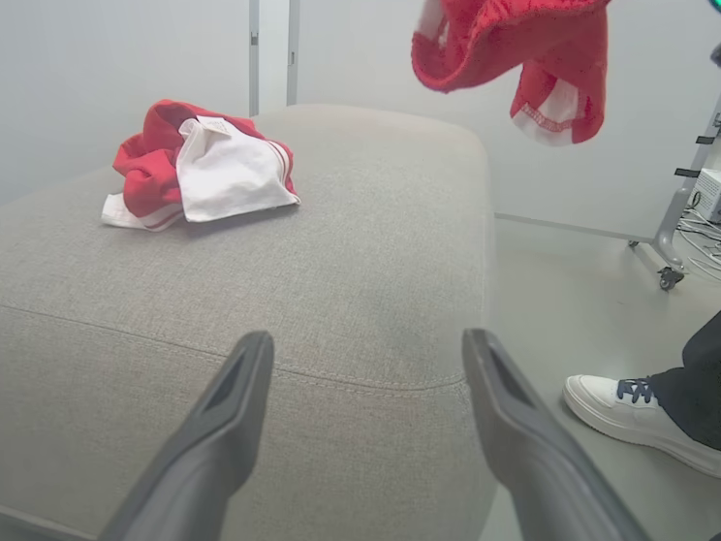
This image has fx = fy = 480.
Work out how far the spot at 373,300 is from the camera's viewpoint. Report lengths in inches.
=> roughly 14.5in
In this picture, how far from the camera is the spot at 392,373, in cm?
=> roughly 32.5cm
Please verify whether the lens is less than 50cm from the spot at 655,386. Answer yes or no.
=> no
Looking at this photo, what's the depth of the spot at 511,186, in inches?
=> roughly 49.6in
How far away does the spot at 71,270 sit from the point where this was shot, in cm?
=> roughly 37.7cm
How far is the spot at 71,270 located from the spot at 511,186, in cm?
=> roughly 110.7cm
